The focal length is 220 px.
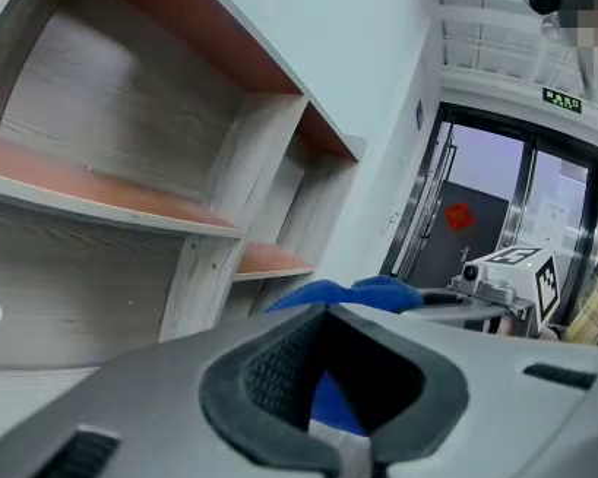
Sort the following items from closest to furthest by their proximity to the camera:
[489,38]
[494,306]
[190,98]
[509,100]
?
[494,306]
[190,98]
[489,38]
[509,100]

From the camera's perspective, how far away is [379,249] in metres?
1.802

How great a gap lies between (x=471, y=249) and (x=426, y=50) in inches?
84.24

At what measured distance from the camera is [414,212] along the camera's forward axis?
2.095 meters

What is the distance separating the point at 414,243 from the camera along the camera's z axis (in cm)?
229.7

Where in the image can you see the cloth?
(341, 297)

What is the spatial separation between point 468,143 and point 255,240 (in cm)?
259.8

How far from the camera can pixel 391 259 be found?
2.118m

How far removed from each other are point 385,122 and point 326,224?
0.656 m

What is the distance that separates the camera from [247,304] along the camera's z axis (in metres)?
0.597

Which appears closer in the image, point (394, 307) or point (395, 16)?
point (394, 307)

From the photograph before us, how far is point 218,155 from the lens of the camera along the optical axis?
342 mm

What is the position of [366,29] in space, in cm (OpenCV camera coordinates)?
(19.1, -63.2, 46.9)

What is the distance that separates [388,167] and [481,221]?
70.50 inches

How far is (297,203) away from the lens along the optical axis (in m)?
0.560

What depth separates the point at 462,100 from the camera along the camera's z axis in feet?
5.194

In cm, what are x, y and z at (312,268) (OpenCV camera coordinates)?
(2.9, 6.7, 50.6)

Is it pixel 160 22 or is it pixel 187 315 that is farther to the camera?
pixel 187 315
